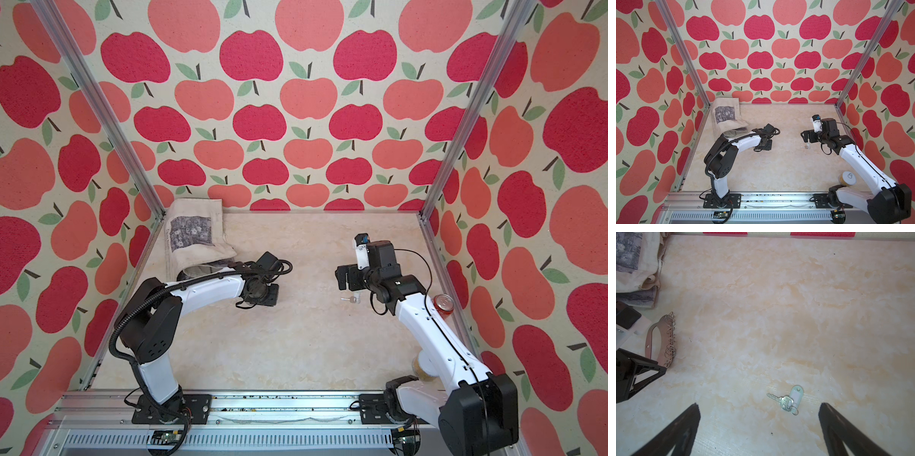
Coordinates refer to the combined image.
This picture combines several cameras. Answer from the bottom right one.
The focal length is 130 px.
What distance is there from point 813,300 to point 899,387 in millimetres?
227

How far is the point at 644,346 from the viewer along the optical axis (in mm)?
323

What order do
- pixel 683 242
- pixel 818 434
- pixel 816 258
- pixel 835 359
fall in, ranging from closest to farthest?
pixel 818 434 → pixel 835 359 → pixel 816 258 → pixel 683 242

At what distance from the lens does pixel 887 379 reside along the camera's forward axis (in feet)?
0.830

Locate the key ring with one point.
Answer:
[655,340]

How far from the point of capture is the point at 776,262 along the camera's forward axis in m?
0.360

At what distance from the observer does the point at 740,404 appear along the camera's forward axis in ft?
0.858

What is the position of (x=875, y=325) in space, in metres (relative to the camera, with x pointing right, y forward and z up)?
(0.237, 0.284, 0.039)

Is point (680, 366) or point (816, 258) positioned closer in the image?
point (680, 366)

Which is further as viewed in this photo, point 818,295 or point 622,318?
point 818,295

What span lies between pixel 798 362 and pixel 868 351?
142mm

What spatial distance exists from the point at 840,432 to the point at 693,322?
363 mm

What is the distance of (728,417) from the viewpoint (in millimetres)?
256

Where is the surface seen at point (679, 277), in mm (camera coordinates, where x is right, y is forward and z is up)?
(-279, 383, 202)

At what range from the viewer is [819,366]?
269mm

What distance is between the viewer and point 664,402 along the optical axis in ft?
0.907

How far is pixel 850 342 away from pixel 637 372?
40.0cm

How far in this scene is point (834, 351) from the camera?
275mm
